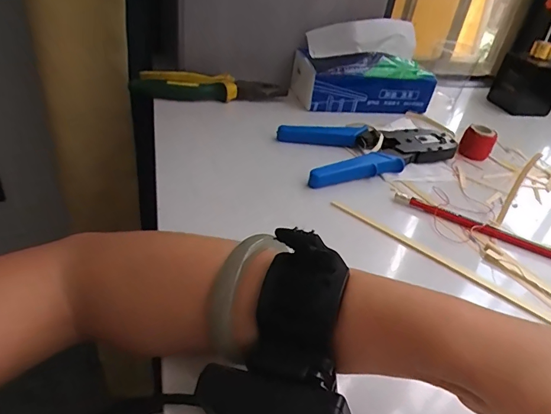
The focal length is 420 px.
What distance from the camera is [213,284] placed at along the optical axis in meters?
0.196

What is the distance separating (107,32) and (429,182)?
1.315 feet

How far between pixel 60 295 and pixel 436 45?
810 mm

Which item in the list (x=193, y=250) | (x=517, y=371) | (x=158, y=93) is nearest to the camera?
(x=517, y=371)

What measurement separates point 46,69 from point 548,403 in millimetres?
695

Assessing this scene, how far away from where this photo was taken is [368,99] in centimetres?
55.0

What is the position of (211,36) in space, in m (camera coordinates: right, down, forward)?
(-0.083, -0.221, 0.542)

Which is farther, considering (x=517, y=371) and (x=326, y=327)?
(x=326, y=327)

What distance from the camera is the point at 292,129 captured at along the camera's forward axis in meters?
0.461

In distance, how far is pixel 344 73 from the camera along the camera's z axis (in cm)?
53.8

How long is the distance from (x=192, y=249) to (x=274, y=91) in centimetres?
37.9

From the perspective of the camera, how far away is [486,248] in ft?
1.139

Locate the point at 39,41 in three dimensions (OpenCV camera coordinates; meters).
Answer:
(-0.296, -0.208, 0.526)

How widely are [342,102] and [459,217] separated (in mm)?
238

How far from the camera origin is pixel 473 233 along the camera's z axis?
362 millimetres

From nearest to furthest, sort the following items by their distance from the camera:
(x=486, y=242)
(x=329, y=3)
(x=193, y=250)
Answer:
1. (x=193, y=250)
2. (x=486, y=242)
3. (x=329, y=3)

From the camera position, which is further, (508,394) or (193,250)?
(193,250)

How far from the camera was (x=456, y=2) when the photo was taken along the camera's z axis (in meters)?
0.772

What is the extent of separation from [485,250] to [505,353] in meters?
0.226

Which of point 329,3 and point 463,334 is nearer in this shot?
point 463,334

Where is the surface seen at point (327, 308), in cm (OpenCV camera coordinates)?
(2.2, 4.3, 17.6)

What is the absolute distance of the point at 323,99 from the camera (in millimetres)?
539

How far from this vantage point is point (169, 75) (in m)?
0.510
